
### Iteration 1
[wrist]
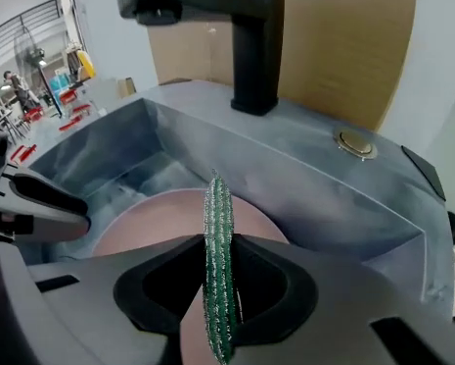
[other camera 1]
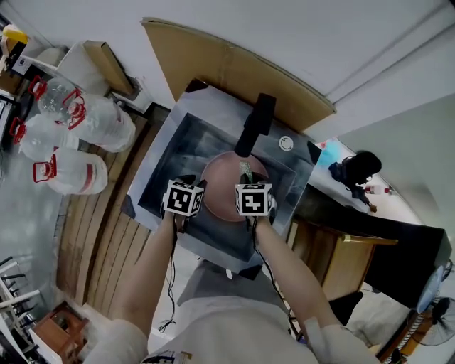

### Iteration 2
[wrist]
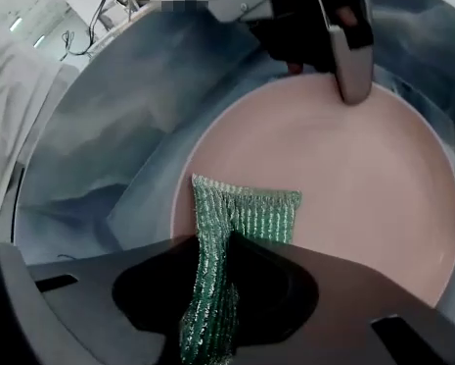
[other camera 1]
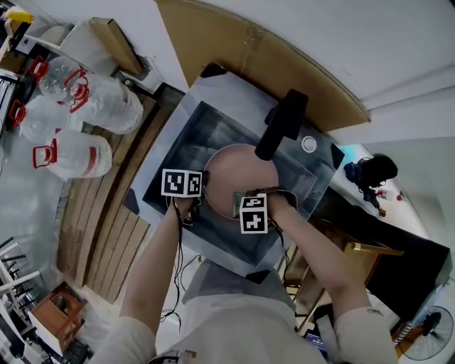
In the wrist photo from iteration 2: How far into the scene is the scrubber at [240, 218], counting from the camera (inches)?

4

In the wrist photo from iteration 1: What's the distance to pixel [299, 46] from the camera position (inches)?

5

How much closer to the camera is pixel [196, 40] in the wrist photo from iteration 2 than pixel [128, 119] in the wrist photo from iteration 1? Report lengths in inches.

5

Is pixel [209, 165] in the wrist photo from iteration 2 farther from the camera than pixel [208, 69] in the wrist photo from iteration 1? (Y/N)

N

